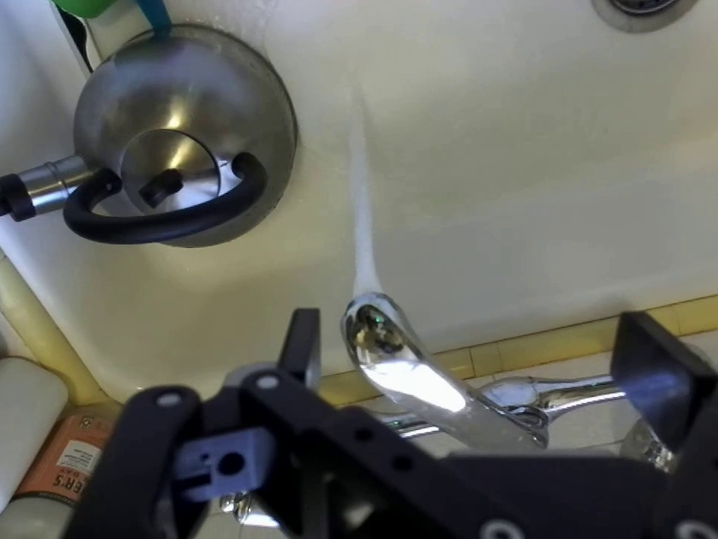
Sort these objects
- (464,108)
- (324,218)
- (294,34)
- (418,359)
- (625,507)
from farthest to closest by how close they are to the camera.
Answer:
1. (324,218)
2. (464,108)
3. (294,34)
4. (418,359)
5. (625,507)

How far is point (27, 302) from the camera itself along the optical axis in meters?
0.46

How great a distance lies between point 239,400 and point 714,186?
56.4 cm

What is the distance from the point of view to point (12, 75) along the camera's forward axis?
46.4 centimetres

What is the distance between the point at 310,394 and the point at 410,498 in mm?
39

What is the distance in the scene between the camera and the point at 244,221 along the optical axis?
487mm

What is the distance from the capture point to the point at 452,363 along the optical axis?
493 millimetres

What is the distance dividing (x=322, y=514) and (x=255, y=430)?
0.072 ft

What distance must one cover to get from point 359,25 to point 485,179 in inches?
7.81

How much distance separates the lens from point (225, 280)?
0.62 m

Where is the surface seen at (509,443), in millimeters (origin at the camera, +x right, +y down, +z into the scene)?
(75, 87, 272)

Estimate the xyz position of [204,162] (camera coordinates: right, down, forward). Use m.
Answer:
(-0.120, -0.083, 0.427)

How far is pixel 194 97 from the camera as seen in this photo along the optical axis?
0.44 metres

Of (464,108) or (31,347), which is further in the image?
(464,108)

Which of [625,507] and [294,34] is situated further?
[294,34]

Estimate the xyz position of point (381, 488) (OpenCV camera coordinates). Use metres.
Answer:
(0.003, 0.032, 0.080)

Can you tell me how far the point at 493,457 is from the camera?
96mm

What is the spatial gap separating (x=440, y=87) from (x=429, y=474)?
0.50 meters

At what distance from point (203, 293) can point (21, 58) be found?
27.9 cm

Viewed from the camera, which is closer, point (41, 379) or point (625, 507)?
point (625, 507)

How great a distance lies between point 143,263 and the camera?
59.3 centimetres

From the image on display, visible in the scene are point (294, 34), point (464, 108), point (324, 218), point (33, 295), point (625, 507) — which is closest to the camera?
point (625, 507)

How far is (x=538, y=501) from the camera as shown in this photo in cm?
8.5
